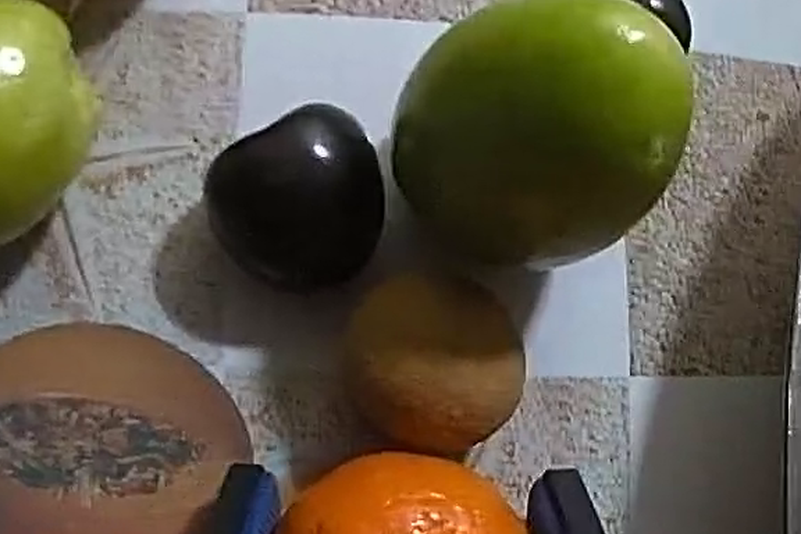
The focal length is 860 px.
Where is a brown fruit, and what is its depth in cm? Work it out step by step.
Pixel: (435, 355)
Edge pixels: (343, 349), (525, 377)
Span in pixels = sqrt((525 - 343)^2 + (377 - 349)^2) = 184 px
Physical span: about 2.6 cm
Distance from the camera = focal length * physical span / span in pixels = 860 * 2.6 / 184 = 12.2 cm
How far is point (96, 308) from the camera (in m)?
0.132
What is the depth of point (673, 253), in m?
0.145
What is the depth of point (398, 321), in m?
0.118
